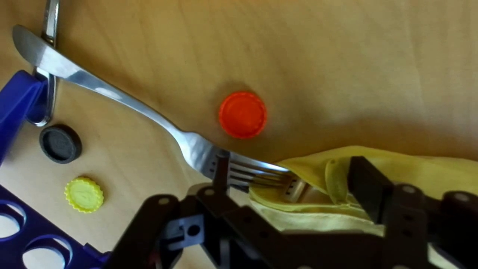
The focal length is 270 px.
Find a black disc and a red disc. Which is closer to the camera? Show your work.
Black disc: pixel (60, 144), depth ≈ 21.5 cm
Red disc: pixel (242, 115), depth ≈ 18.0 cm
Comparison: 18.0 < 21.5
Closer: red disc
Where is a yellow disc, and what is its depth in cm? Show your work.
Position in the image: (84, 194)
Opposite edges: (69, 181), (99, 208)
Apparent span = √((99 - 69)² + (208 - 181)²) = 40 px
Real span ≈ 3.3 cm
Distance = focal length · real span / apparent span = 270 · 3.3 / 40 = 22.3 cm
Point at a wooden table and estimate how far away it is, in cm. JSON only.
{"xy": [336, 67], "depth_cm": 16.4}
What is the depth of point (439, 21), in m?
0.147
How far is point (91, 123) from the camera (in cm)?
21.0
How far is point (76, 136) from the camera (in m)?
0.214
